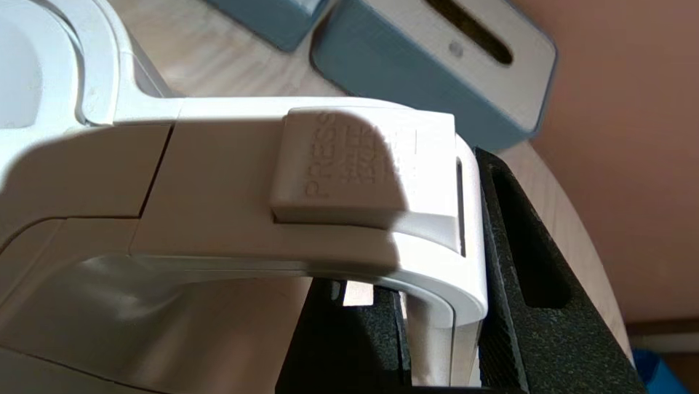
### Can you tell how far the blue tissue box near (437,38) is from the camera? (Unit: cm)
Close to 32.5cm.

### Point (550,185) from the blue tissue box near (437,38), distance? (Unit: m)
Close to 0.222m.

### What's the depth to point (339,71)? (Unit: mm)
About 370mm.

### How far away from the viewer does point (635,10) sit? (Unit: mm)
351mm, roughly.

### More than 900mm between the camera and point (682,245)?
no

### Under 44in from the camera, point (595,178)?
yes

